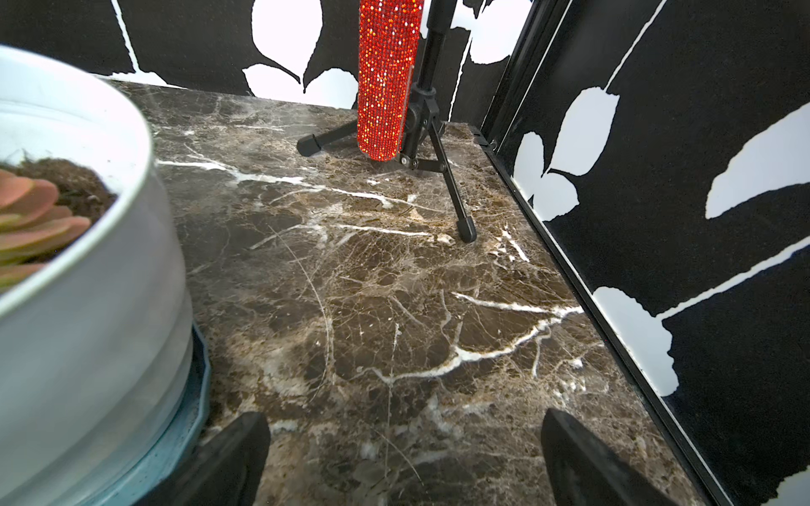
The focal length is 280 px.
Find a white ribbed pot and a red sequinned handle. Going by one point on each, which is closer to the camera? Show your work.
White ribbed pot: pixel (97, 318), depth ≈ 6.4 cm
Red sequinned handle: pixel (389, 18), depth ≈ 16.4 cm
Comparison: 6.4 < 16.4
Answer: white ribbed pot
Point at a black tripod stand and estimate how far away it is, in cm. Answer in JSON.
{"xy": [423, 123], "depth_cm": 25.6}
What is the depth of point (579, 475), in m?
0.074
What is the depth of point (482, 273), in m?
0.245
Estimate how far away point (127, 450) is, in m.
0.100
